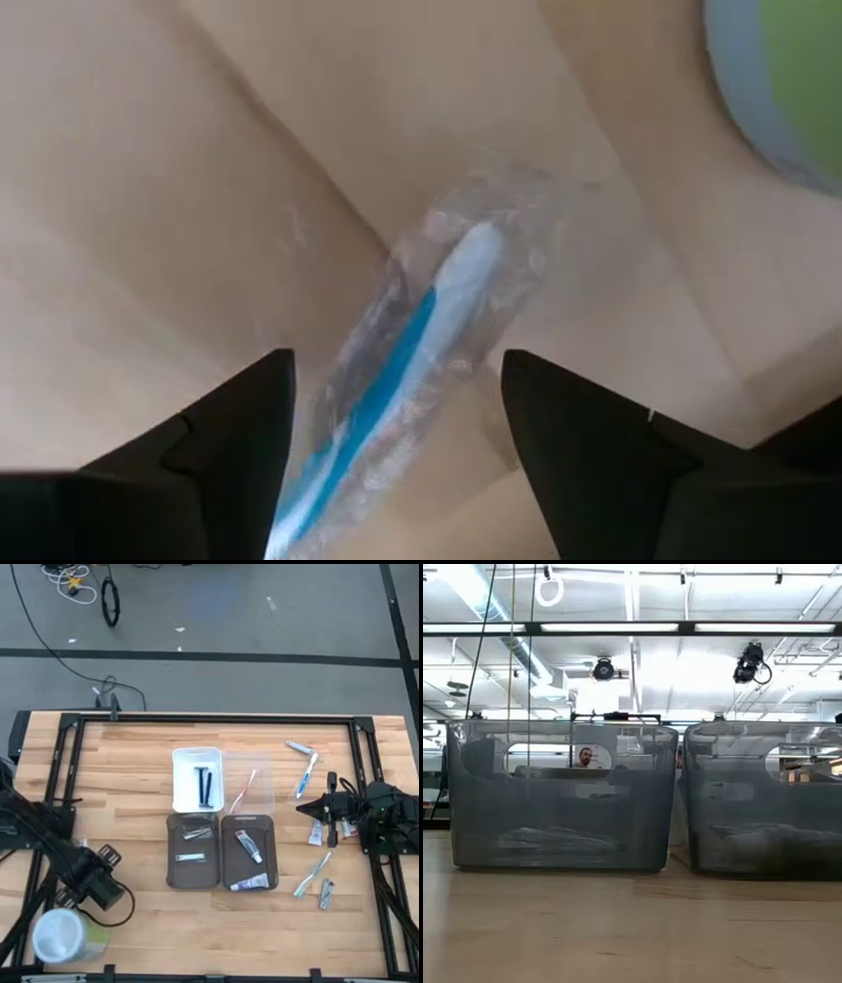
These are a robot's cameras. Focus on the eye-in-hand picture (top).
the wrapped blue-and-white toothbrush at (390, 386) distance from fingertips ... 0.3 centimeters.
